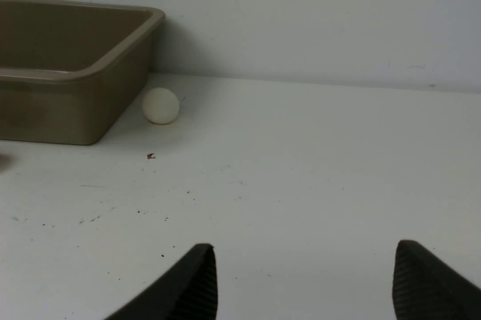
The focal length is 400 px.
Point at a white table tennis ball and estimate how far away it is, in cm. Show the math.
Pixel: (161, 105)
Edge pixels: (142, 106), (179, 106)
Span in pixels = 179 - 142 = 37 px
Real span: about 4.0 cm
Depth = focal length * real span / span in pixels = 400 * 4.0 / 37 = 43.2 cm
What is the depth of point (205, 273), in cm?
10.2
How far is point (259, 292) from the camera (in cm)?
29.3
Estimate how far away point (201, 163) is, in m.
0.41
